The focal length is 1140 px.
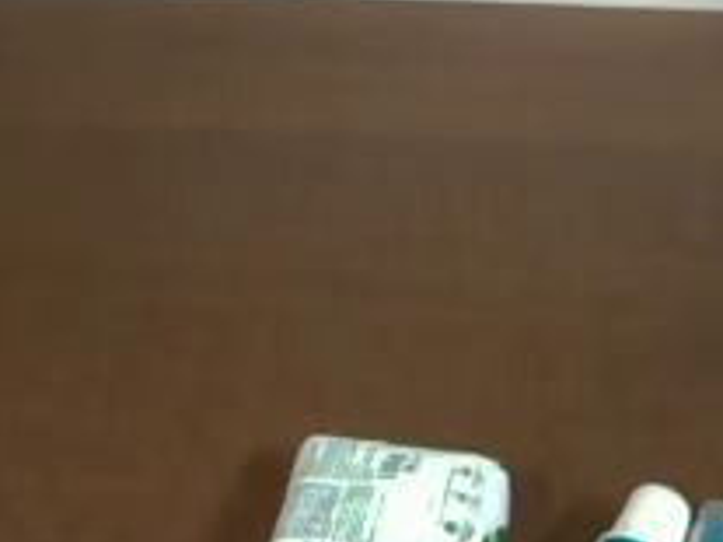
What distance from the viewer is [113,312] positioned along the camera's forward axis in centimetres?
39.5

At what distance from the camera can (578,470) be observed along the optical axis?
0.34m

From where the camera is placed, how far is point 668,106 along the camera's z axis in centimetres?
51.9

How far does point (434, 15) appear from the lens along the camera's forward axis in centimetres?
60.0

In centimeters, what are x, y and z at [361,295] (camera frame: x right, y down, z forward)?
(0.0, 0.8, 40.4)

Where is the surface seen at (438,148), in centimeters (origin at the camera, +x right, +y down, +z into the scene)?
(3.3, -5.3, 48.6)

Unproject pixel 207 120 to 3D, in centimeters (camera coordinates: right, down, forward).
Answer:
(-6.9, -6.8, 50.4)

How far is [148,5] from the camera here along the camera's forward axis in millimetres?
604

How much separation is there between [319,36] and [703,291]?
256 millimetres

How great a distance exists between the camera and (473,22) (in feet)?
1.94

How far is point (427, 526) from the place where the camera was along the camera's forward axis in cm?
28.3

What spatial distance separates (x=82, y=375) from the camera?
36.9 cm

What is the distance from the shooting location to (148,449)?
34.4 centimetres

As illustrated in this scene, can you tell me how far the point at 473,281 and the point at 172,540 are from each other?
148mm

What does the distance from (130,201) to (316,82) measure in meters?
0.12

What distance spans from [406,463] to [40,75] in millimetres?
324
